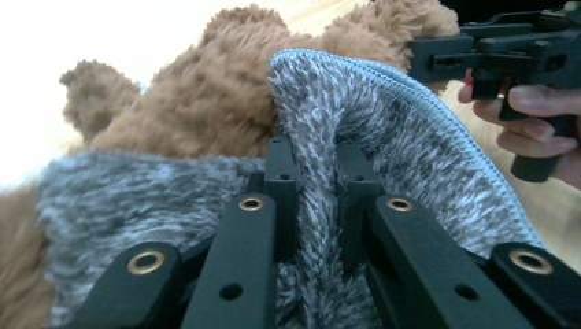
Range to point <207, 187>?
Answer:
3.8 in, roughly.
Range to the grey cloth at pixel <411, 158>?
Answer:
4.3 in, roughly.
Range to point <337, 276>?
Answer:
3.4 in, roughly.
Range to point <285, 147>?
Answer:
3.9 in, roughly.
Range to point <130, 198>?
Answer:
3.5 in, roughly.
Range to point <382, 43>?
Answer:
6.3 in, roughly.
